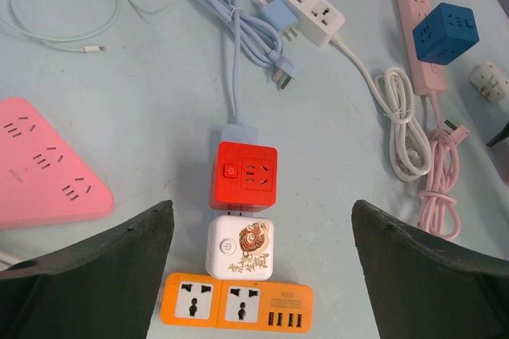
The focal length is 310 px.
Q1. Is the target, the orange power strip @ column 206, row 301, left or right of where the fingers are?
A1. Left!

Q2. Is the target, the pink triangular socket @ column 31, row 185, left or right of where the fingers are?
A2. Left!

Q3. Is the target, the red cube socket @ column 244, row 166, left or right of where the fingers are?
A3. Left!

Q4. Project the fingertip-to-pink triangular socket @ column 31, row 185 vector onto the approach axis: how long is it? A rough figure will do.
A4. 9 cm along the approach axis.

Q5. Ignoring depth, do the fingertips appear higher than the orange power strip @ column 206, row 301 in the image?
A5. Yes.

